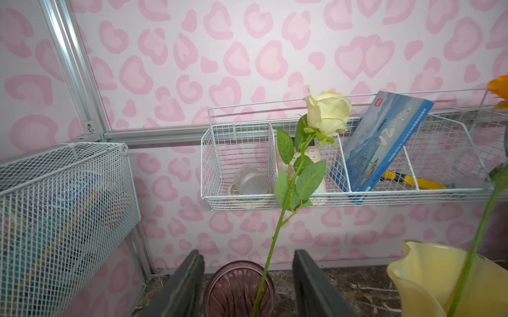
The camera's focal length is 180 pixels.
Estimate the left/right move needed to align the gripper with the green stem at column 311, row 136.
Right: 9.2 centimeters
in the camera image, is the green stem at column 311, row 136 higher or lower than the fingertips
Higher
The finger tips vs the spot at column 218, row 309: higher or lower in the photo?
Higher
